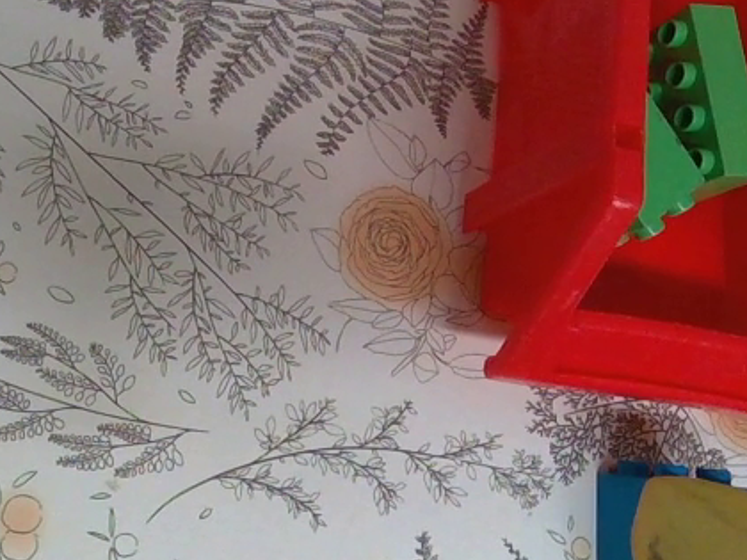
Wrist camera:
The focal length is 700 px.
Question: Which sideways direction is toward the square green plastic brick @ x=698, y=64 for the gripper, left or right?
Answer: Right

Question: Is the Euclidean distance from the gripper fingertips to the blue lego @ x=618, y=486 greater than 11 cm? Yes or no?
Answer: Yes

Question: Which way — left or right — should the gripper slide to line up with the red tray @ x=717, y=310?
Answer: Right

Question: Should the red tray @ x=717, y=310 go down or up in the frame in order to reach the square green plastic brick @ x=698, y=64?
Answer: Up

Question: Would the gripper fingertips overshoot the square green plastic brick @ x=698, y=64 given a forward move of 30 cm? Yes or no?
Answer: Yes

